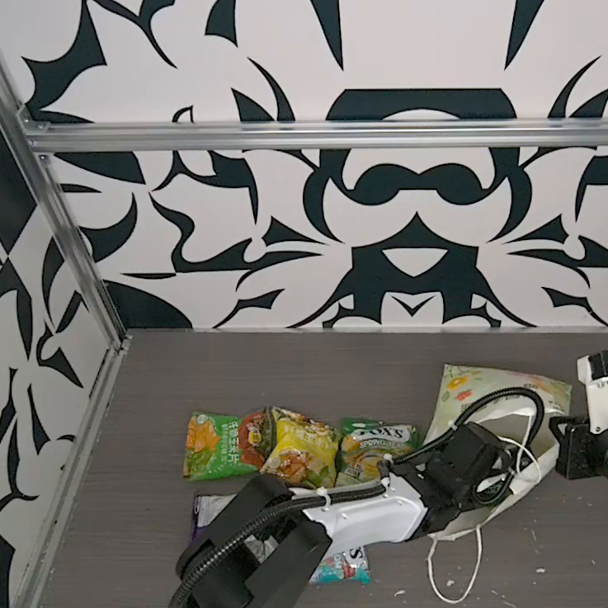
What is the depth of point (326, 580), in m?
0.89
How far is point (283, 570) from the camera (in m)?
0.51
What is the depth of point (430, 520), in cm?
69.8
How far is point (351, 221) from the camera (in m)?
1.09
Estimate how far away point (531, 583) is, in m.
0.91
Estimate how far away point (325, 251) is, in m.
1.14
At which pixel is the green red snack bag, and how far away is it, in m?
(218, 446), 1.021 m
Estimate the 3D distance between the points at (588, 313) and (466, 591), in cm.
66.9
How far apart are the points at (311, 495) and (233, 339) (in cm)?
76.3
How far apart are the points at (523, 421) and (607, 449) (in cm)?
13.0
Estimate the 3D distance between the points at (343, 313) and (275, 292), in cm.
14.0
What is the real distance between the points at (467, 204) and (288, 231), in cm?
31.7
